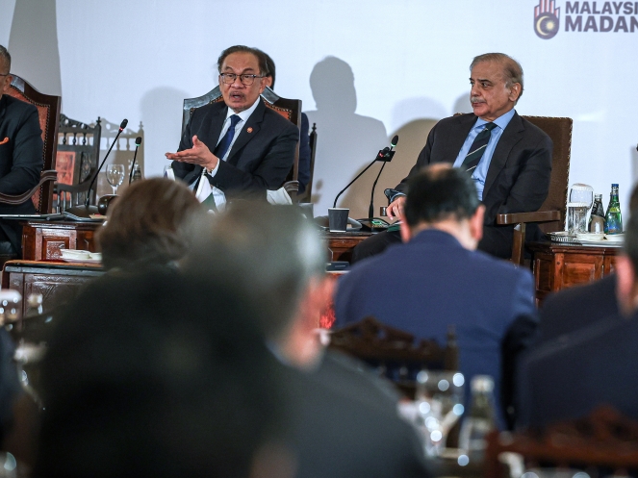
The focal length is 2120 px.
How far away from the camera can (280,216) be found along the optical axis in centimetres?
306

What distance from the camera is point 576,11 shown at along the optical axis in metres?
12.4

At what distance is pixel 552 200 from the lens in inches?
463

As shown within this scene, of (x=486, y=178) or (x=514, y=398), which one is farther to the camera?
(x=486, y=178)

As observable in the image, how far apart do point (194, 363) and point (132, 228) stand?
10.3ft

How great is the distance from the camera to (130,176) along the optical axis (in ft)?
43.6

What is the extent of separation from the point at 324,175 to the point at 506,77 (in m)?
2.85

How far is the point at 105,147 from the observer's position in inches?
535

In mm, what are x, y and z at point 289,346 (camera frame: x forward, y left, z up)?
(2944, 41, -149)

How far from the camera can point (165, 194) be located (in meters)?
4.78

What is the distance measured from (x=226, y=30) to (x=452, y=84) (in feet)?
4.96

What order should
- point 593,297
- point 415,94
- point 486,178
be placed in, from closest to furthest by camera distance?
point 593,297 < point 486,178 < point 415,94

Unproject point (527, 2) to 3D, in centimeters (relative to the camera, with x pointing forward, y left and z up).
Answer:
(1252, -124, 140)

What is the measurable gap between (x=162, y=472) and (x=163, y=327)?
0.18 m

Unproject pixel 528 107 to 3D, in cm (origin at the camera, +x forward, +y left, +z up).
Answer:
(1255, -124, 78)

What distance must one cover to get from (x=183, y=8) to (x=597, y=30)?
268cm

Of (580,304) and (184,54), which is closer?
(580,304)

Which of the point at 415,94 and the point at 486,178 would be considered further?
the point at 415,94

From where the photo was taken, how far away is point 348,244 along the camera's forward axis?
10.3m

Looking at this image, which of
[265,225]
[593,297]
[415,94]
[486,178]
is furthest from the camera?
[415,94]

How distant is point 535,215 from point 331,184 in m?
3.57

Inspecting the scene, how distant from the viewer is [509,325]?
15.9 feet

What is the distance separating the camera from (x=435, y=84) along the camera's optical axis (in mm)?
12833
